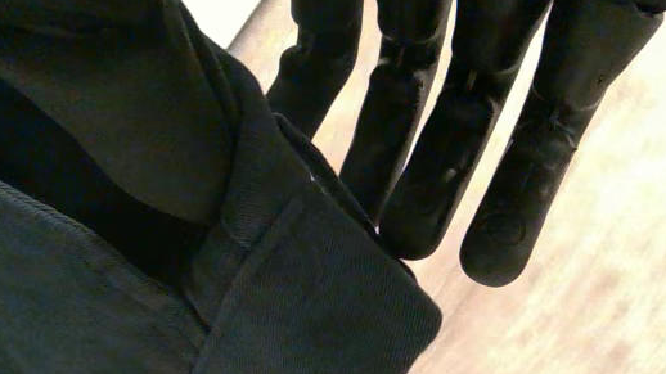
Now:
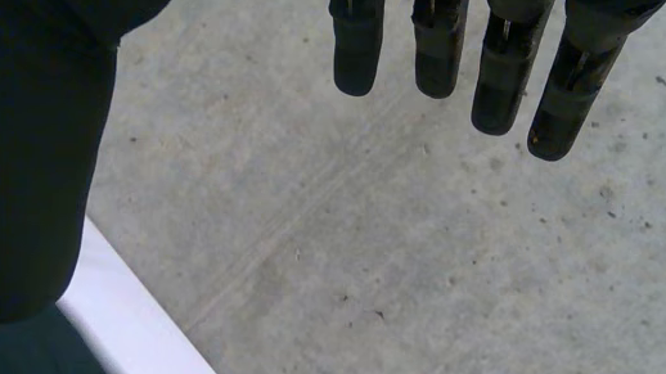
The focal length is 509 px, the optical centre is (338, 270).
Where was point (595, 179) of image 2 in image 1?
[609, 339]
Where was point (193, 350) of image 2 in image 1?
out of view
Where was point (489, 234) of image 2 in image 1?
out of view
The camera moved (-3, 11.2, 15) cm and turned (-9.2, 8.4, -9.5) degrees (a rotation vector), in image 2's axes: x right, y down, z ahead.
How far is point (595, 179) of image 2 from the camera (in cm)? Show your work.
In image 1: (609, 339)
Lens distortion: small
Corrected for the turn = (609, 339) rotated by (9.2, -8.4, 9.5) degrees = (510, 290)
Parallax in y = 290 - 179 = 111 px
Pixels from centre = 290 - 270 = 20 px
Depth = (focal length × move down - pixels from centre × move ahead) / parallax = (509 × 11.2 - 20 × 15) / 111 = (5700.8 - 300) / 111 = 5400.8 / 111 = 48.7 cm
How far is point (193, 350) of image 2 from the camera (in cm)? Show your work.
In image 1: out of view, so can't triangulate
Depth by eye ≈ 53.5 cm
